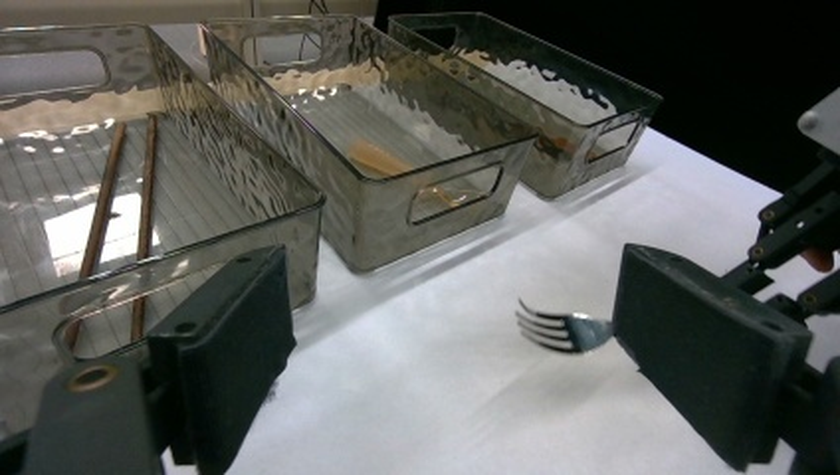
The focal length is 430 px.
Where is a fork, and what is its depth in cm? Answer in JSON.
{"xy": [573, 333], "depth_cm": 23.1}
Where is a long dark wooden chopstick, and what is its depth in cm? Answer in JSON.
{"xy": [111, 165], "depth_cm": 30.6}
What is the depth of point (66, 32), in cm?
31.1
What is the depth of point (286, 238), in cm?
20.7
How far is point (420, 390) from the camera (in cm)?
22.9
